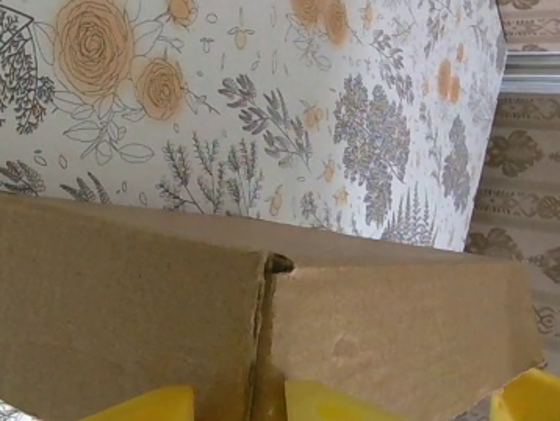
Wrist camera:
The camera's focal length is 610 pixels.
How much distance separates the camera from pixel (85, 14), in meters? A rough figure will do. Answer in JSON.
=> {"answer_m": 0.22}
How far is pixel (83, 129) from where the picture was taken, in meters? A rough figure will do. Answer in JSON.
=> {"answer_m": 0.23}
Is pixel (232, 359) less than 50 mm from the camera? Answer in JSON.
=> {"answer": false}
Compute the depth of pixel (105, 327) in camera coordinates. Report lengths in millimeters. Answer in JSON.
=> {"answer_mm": 105}
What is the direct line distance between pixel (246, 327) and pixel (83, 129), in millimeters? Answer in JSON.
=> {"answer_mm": 163}
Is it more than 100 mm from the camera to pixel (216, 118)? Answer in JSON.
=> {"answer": true}
